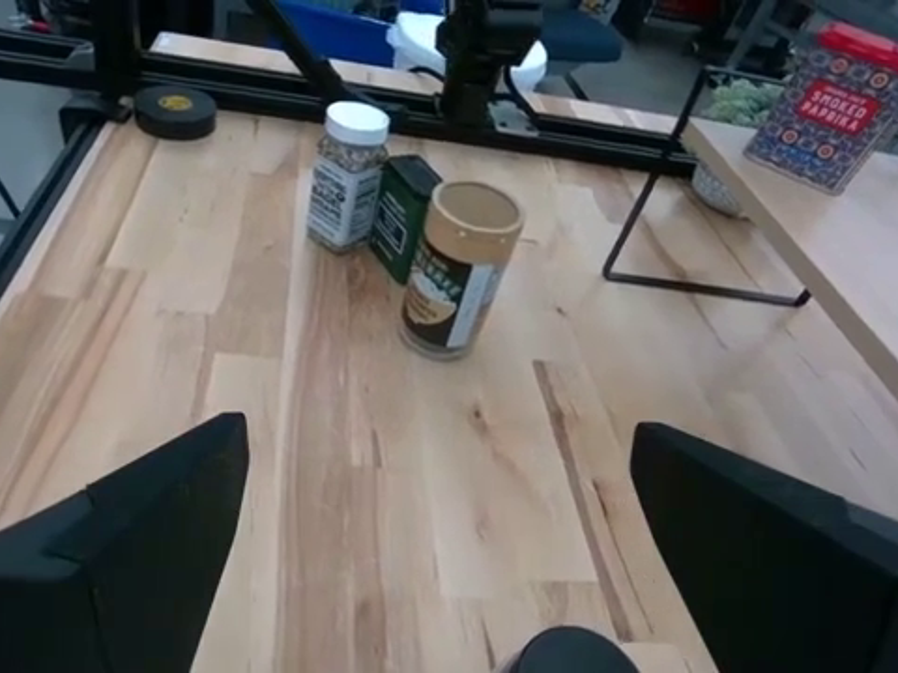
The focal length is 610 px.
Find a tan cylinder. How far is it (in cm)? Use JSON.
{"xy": [461, 266], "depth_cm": 36.8}
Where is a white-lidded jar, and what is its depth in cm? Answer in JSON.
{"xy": [345, 172], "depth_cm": 44.2}
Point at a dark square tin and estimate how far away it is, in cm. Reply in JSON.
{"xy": [406, 214], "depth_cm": 44.1}
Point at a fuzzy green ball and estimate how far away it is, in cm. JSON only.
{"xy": [739, 94], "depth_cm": 59.9}
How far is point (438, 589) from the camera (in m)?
0.309
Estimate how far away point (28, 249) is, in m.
0.431
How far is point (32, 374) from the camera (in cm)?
35.5
